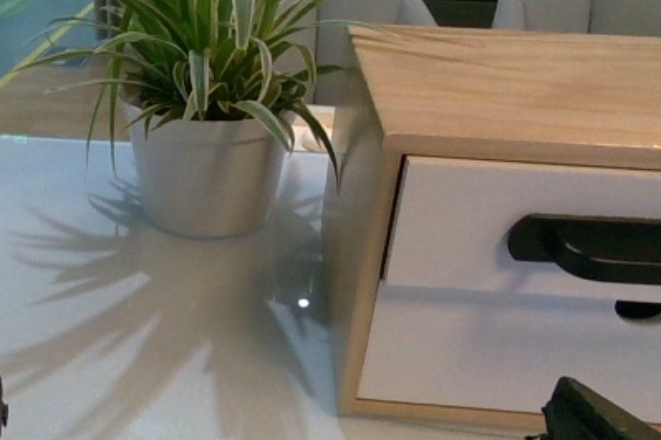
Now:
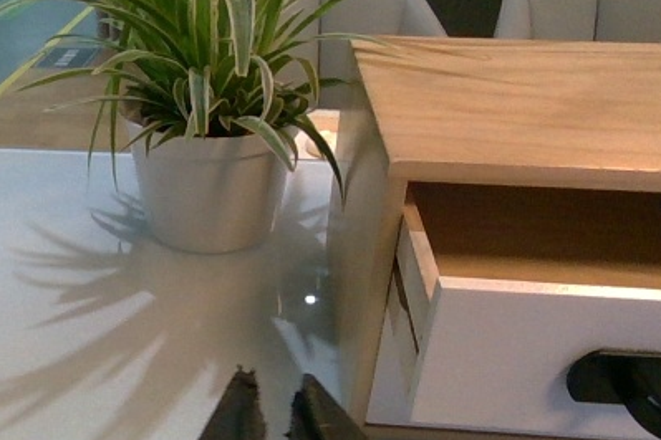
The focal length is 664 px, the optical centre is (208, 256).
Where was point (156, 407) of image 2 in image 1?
[151, 382]
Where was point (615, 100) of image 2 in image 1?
[604, 84]
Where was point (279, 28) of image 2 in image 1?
[278, 18]
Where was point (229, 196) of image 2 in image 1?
[226, 180]
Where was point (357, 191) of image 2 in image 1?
[351, 175]
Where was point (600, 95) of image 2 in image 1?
[590, 80]
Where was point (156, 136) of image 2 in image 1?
[155, 119]
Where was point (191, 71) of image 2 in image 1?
[191, 53]
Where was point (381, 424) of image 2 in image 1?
[373, 399]
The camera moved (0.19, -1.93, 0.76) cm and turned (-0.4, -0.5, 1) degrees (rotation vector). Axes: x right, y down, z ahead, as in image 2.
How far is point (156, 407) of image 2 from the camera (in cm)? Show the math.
In image 1: (151, 382)
Lens distortion: small
Corrected for the turn = (151, 382) rotated by (0.4, 0.5, -1) degrees = (159, 378)
Parallax in y = 378 − 407 = -29 px
Pixels from centre = 378 − 256 = 122 px
Depth = (focal length × move down − pixels from centre × move ahead) / parallax = (664 × (-1.93) − 122 × 0.76) / (-29) = (-1281.52 − 92.72) / (-29) = -1374.24 / (-29) = 47.4 cm
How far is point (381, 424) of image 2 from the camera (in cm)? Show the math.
In image 1: (373, 399)
Lens distortion: small
Corrected for the turn = (373, 399) rotated by (0.4, 0.5, -1) degrees = (381, 392)
Parallax in y = 392 − 424 = -32 px
Pixels from centre = 392 − 256 = 136 px
Depth = (focal length × move down − pixels from centre × move ahead) / parallax = (664 × (-1.93) − 136 × 0.76) / (-32) = (-1281.52 − 103.36) / (-32) = -1384.88 / (-32) = 43.3 cm
